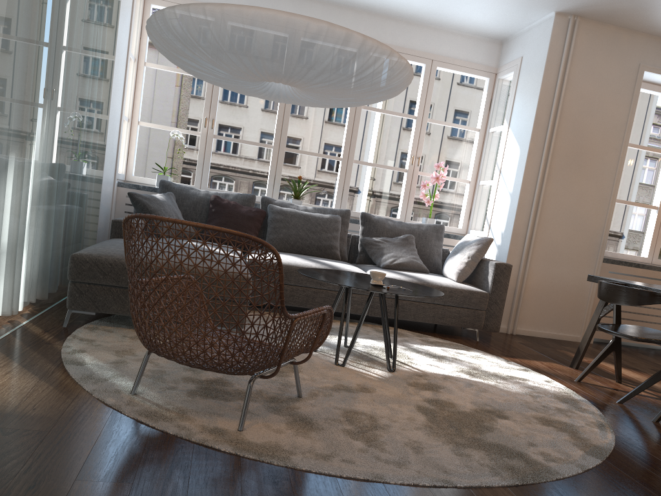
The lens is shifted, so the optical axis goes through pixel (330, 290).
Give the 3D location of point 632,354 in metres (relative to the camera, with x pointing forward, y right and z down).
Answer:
(5.16, 2.73, 0.57)

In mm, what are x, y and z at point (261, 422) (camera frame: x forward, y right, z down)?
(2140, -258, 491)

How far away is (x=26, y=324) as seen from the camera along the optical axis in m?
2.99

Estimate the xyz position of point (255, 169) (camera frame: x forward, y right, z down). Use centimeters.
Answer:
(5939, -782, -1263)

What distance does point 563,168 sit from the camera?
200 inches

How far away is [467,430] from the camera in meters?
2.42

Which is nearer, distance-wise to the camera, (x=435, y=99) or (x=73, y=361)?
(x=73, y=361)

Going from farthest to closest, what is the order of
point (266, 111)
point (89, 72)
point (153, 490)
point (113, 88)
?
point (266, 111) > point (113, 88) > point (89, 72) > point (153, 490)

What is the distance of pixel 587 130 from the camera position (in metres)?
5.06

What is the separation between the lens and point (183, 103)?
58.3 m

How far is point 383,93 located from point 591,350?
10.4 ft

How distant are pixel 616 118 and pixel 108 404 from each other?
491 cm

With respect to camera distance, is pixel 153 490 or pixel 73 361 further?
pixel 73 361

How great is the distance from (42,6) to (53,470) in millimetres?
2204

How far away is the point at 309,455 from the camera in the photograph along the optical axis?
6.27 ft

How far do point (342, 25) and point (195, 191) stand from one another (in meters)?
2.19

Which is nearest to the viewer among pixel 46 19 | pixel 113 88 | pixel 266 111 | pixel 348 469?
pixel 348 469

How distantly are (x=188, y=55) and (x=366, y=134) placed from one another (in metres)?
56.5

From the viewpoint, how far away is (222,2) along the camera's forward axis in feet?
17.2

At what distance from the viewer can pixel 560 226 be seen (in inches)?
203

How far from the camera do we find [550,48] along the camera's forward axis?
488 cm

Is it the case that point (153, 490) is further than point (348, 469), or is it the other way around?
point (348, 469)

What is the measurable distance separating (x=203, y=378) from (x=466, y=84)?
55.5 meters
